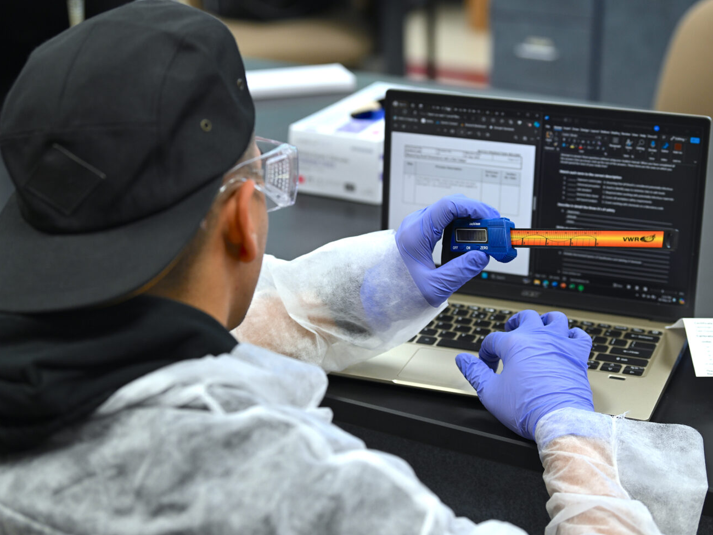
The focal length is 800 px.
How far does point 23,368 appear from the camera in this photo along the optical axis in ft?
1.78

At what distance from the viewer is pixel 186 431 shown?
1.77 ft

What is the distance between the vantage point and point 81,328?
58cm

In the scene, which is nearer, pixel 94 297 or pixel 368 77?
pixel 94 297

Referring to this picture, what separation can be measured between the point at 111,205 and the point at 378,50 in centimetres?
278

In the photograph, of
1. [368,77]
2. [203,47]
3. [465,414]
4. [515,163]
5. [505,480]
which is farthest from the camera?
[368,77]

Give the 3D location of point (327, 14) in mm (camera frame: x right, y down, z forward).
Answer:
(-114, -1011, 3197)

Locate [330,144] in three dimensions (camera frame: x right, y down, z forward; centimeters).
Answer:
(-5, -22, 142)

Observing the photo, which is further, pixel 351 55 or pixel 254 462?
pixel 351 55

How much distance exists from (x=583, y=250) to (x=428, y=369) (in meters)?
0.28

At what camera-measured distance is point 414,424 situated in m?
0.88

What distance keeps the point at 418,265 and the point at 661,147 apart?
0.35 m

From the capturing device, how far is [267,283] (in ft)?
3.39

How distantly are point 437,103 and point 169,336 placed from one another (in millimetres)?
635

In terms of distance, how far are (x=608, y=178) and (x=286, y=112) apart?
94 centimetres

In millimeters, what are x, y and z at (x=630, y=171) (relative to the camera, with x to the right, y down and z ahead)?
(347, -122, 1016)

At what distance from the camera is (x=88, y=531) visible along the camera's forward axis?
0.54m

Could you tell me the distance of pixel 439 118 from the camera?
1.10 meters

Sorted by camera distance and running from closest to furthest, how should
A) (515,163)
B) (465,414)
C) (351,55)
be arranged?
1. (465,414)
2. (515,163)
3. (351,55)

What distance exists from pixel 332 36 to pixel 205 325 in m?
2.60

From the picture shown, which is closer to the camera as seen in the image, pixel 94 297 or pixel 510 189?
pixel 94 297

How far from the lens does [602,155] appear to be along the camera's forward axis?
3.37 ft

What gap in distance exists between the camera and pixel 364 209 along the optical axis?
4.65 feet
